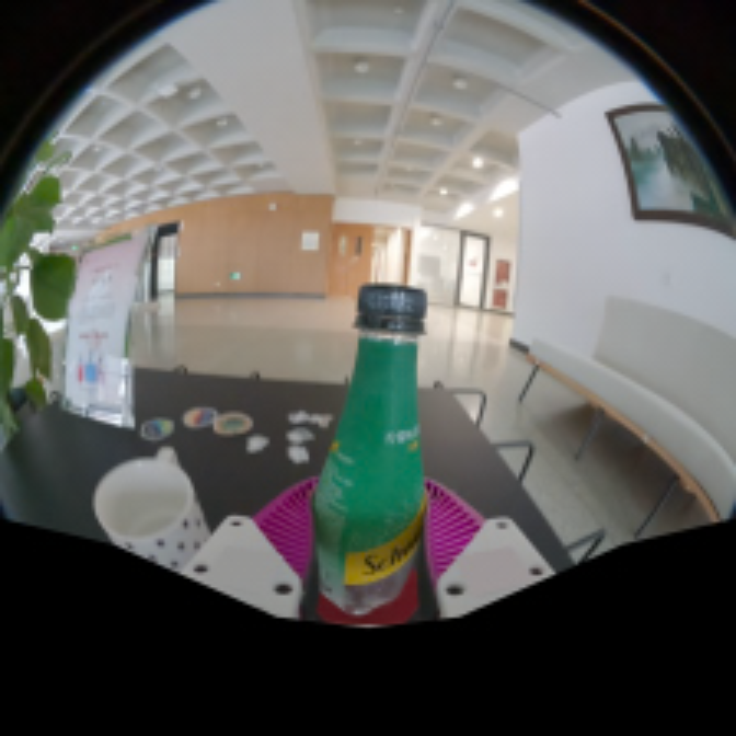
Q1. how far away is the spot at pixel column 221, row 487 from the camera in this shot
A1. About 26.6 centimetres.

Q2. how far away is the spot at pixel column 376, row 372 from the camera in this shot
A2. About 9.8 centimetres.

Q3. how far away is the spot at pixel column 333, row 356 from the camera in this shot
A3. About 244.4 centimetres.

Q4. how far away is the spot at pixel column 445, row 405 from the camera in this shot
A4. About 52.8 centimetres.

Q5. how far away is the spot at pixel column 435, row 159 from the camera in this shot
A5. About 424.3 centimetres.

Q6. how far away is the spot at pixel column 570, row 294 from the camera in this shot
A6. About 202.8 centimetres.

